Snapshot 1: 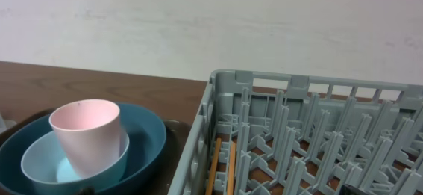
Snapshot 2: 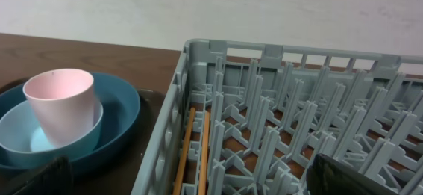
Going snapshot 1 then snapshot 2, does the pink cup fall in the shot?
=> No
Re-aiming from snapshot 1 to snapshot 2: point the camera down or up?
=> Down
